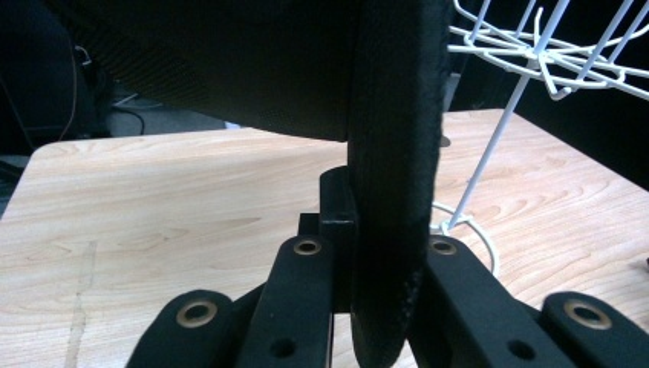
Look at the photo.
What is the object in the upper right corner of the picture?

It is a white wire rack or stand with a thin pole and curved metal bars.

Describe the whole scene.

A black gripper is holding a dark fabric item, which looks like a cap, above a table with a light wood-grain top. A white wire stand is on the right side of the table. The background is dark, with some cables visible on the left.

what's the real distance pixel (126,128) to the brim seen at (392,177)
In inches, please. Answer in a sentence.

The real-world distance between pixel (126,128) and the brim seen at (392,177) is approximately 68.0 inches.

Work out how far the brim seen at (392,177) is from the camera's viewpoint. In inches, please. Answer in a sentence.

The camera sees the brim seen at (392,177) at a depth of 2.2 inches.

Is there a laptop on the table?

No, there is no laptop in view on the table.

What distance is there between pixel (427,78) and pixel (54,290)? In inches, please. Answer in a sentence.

Between pixel (427,78) and pixel (54,290), the distance is 13.0 inches.

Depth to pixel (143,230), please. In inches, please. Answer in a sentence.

In camera coordinates, pixel (143,230) has a depth of 12.6 inches.

